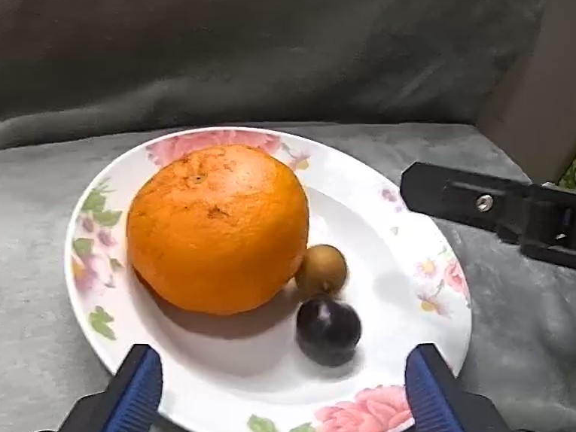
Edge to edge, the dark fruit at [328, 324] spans 0.026m.
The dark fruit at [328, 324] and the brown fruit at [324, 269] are 0.028m apart.
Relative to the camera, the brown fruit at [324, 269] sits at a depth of 0.198m.
